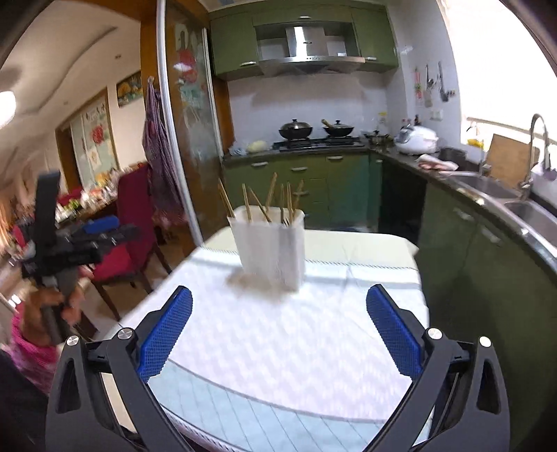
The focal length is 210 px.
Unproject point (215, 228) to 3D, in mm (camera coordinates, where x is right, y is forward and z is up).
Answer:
(-474, 1611, 8)

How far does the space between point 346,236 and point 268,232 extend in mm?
307

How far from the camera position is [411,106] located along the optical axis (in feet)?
4.787

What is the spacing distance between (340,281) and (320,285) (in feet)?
0.152

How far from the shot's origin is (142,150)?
2.281m

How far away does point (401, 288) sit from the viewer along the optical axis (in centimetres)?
38.7

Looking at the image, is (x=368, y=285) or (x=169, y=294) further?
(x=169, y=294)

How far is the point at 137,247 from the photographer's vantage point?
3.676ft

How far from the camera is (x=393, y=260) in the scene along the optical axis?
47.0cm

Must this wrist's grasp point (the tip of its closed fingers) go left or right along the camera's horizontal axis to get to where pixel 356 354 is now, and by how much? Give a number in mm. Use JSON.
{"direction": "right", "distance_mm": 125}

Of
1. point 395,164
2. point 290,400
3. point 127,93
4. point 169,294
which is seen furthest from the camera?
point 127,93

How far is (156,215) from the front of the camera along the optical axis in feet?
4.511

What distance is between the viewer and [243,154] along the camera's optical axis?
190.5 centimetres

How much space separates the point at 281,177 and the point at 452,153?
1.363 metres

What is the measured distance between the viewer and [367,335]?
310 mm

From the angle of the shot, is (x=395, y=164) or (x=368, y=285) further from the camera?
(x=395, y=164)

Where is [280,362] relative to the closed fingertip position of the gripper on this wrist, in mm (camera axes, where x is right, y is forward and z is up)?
(4, 165, -173)

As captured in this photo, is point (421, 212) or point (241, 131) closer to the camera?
point (421, 212)

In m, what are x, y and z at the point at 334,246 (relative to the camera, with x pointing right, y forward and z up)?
(0.155, 0.563, -0.045)

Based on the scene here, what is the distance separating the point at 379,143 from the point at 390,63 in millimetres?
865

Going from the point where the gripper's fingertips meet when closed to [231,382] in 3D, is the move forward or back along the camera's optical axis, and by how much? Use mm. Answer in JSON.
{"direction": "forward", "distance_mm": 137}

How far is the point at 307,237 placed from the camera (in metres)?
0.622

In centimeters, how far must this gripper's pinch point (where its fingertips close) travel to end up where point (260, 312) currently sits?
29.6

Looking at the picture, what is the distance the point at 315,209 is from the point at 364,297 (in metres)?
1.618

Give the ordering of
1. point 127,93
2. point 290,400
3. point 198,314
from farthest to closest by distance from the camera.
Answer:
point 127,93
point 198,314
point 290,400

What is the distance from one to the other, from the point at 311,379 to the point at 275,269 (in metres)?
0.225

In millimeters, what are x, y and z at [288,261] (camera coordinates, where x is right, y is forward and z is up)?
(22, 397, -59)
